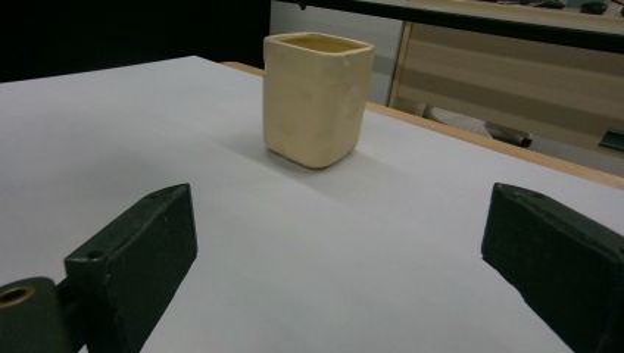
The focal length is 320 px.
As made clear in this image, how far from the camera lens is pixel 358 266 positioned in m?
0.211

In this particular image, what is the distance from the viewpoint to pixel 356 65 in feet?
0.888

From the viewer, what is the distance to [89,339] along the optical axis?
60 mm

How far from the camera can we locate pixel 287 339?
16.5 cm

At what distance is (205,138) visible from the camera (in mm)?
348

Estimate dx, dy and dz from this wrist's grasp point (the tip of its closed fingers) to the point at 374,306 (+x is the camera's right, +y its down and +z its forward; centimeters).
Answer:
(2.8, 7.0, 7.4)

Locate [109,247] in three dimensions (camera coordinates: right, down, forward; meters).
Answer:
(-0.039, 0.014, 0.061)

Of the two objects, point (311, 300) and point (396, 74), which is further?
point (396, 74)

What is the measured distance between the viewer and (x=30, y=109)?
1.221 feet

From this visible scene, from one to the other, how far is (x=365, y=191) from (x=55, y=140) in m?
0.312

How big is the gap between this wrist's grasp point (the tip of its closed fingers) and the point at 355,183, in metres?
0.187

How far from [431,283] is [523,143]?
211.0cm

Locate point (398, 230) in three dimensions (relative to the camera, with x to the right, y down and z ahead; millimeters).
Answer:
(66, 42, 246)

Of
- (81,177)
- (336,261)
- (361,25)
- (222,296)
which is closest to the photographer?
(222,296)

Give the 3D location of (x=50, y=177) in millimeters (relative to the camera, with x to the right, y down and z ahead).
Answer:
(-218, 1, 266)

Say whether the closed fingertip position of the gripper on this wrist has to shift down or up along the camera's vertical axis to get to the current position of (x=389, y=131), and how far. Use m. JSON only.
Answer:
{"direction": "up", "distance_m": 0.063}

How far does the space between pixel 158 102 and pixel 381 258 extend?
36.2 centimetres

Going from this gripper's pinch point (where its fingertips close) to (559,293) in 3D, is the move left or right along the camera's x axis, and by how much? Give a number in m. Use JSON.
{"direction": "right", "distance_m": 0.046}

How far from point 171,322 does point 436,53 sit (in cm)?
145.2

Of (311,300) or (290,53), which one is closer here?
(311,300)

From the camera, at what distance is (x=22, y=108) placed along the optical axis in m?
0.376

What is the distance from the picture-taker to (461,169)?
1.099 ft

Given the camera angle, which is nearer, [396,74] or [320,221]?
[320,221]

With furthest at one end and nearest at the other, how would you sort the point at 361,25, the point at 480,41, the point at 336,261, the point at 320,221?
the point at 361,25 → the point at 480,41 → the point at 320,221 → the point at 336,261

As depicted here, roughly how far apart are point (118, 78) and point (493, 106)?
52.53 inches

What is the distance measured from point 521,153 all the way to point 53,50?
1.177 m

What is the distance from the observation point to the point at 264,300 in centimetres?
18.4
